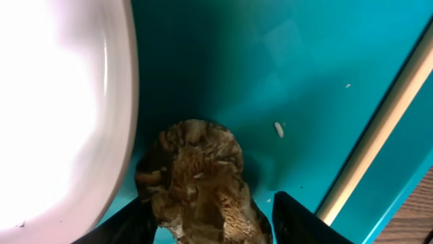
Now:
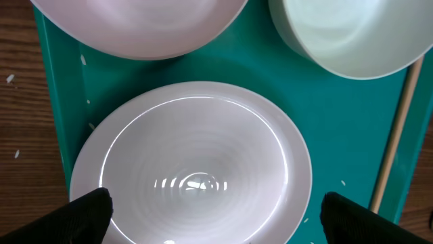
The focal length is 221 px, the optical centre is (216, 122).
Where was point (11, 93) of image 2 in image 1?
out of view
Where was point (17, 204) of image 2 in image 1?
out of view
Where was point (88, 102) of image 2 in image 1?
out of view
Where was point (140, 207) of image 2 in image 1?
out of view
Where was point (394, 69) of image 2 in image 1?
out of view
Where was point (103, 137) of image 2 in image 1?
out of view
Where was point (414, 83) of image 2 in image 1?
out of view
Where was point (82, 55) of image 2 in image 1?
out of view
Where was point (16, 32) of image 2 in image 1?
out of view
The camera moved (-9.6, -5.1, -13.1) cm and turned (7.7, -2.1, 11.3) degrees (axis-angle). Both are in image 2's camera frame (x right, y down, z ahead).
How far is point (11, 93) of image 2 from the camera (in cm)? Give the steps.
In image 1: out of view, so can't triangulate
Estimated depth: about 15.0 cm
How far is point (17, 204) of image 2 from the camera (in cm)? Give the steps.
In image 1: out of view, so can't triangulate
Estimated depth: about 17.2 cm
